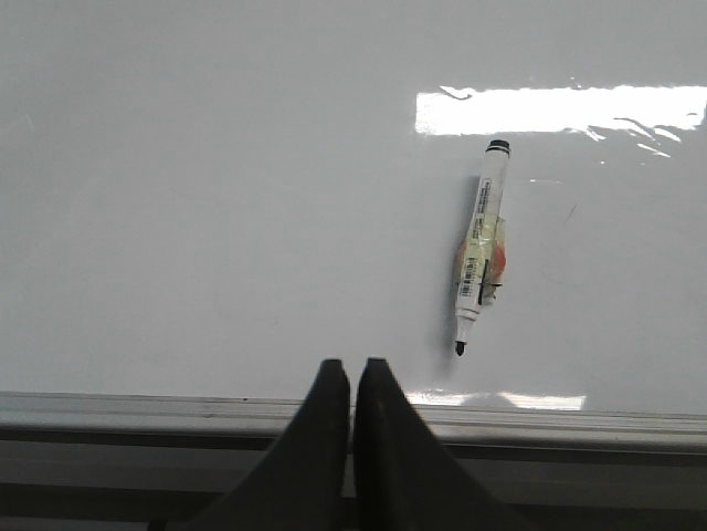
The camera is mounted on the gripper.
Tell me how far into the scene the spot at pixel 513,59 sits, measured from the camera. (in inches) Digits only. 15
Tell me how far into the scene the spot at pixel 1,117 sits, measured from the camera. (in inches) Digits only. 15
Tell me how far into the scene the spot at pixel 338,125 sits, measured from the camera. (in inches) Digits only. 15
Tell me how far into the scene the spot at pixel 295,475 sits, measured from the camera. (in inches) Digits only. 3
